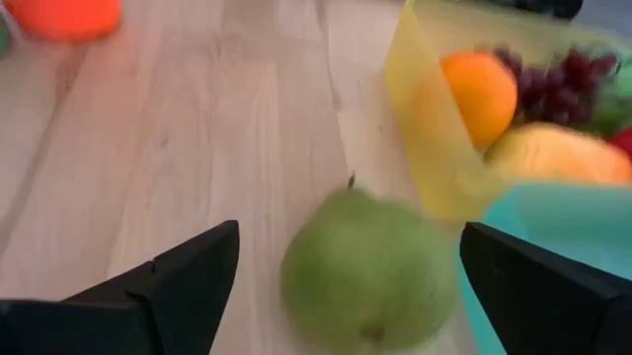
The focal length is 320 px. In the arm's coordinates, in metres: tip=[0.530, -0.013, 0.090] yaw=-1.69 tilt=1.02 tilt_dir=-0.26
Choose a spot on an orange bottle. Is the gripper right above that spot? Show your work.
Orange bottle: at (60, 20)
Where the gripper would land: (332, 257)
Offset right in the image: about -0.181 m
Offset up in the image: about 0.169 m
Image right, in the arm's axes = (cos(yaw), sin(yaw)) = (cos(-1.69), sin(-1.69)) = (-0.119, -0.993)
Image up, in the arm's axes = (-sin(yaw), cos(yaw)) = (0.993, -0.119)
Move = offset right * image right + offset up * image up = -0.181 * (-0.119, -0.993) + 0.169 * (0.993, -0.119) = (0.189, 0.160) m
New position = tip + move = (0.530, -0.013) + (0.189, 0.160) = (0.719, 0.147) m
Length of the move = sqrt(0.189^2 + 0.160^2) = 0.248 m
Lined up (within 0.02 m)? 0.248 >= 0.02, so no
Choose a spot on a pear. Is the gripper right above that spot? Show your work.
Pear: at (369, 289)
Where the gripper would land: (332, 257)
Offset right in the image: about 0.015 m
Offset up in the image: about -0.011 m
Image right, in the arm's axes = (cos(yaw), sin(yaw)) = (cos(-1.69), sin(-1.69)) = (-0.119, -0.993)
Image up, in the arm's axes = (-sin(yaw), cos(yaw)) = (0.993, -0.119)
Move = offset right * image right + offset up * image up = 0.015 * (-0.119, -0.993) + (-0.011) * (0.993, -0.119) = (-0.013, -0.014) m
New position = tip + move = (0.530, -0.013) + (-0.013, -0.014) = (0.517, -0.027) m
Length of the move = sqrt((-0.013)^2 + (-0.014)^2) = 0.019 m
Lined up (within 0.02 m)? 0.019 < 0.02, so yes
